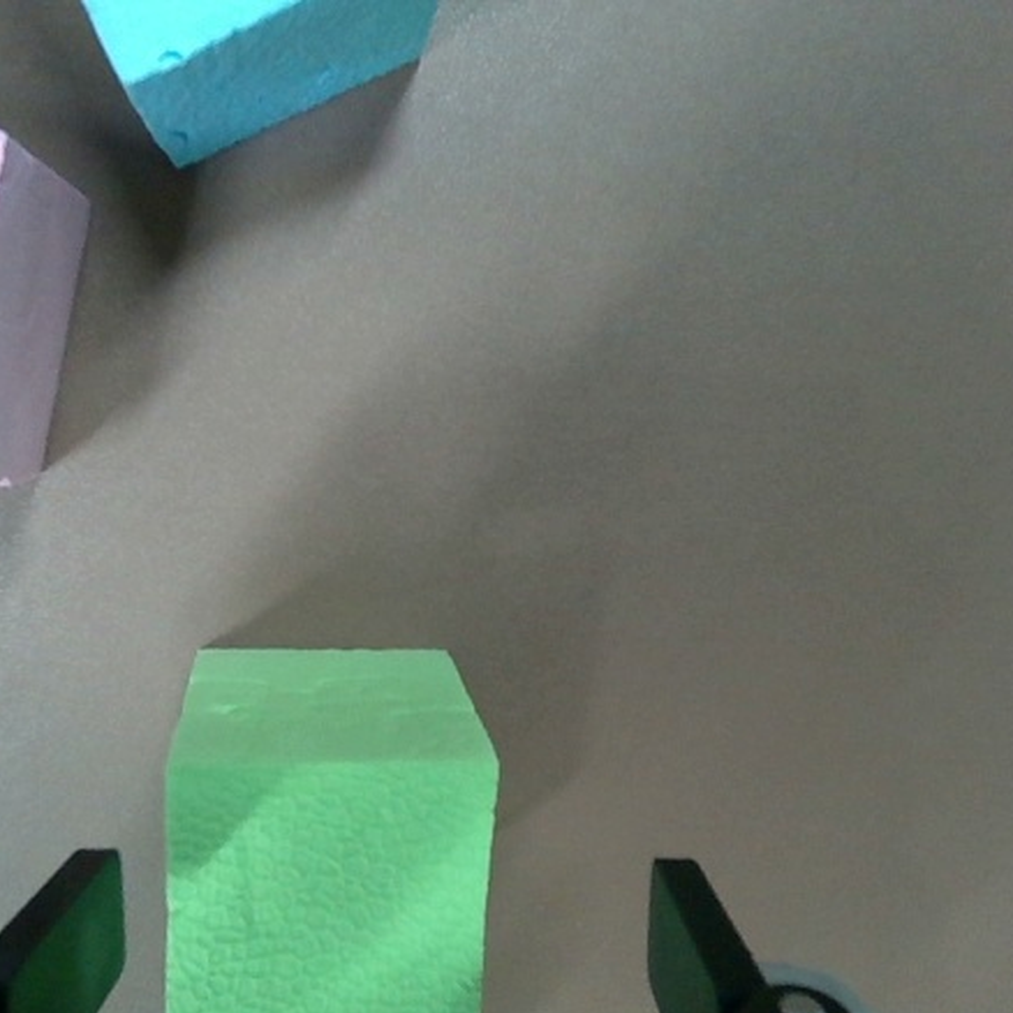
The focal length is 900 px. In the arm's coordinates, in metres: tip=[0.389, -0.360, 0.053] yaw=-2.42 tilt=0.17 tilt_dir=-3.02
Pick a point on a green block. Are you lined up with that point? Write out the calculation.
Green block: at (327, 845)
Where the gripper would land: (387, 904)
Offset right in the image ~ -0.010 m
Offset up in the image ~ 0.014 m
Image right, in the arm's axes = (cos(yaw), sin(yaw)) = (cos(-2.42), sin(-2.42)) = (-0.751, -0.661)
Image up, in the arm's axes = (-sin(yaw), cos(yaw)) = (0.661, -0.751)
Move = offset right * image right + offset up * image up = -0.010 * (-0.751, -0.661) + 0.014 * (0.661, -0.751) = (0.017, -0.004) m
New position = tip + move = (0.389, -0.360) + (0.017, -0.004) = (0.406, -0.364) m
Length of the move = sqrt(0.017**2 + (-0.004)**2) = 0.017 m
Lined up (within 0.02 m)? 0.017 < 0.02, so yes
